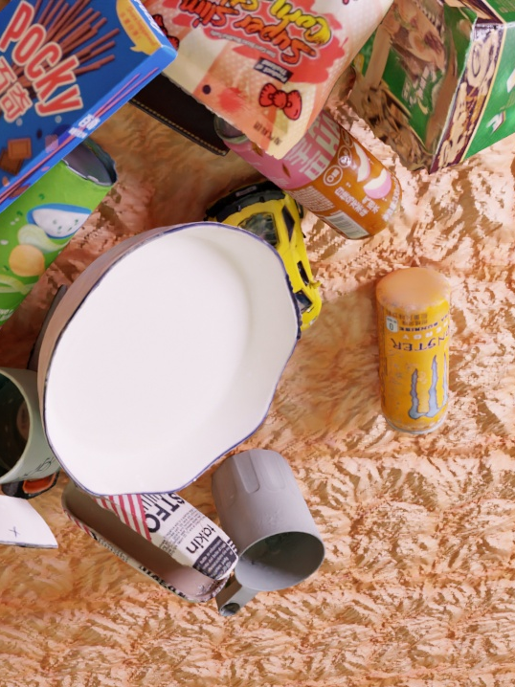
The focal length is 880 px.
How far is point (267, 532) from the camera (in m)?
0.77
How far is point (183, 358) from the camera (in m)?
0.59
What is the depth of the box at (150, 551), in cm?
75.9
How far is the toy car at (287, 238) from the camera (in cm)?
66.8
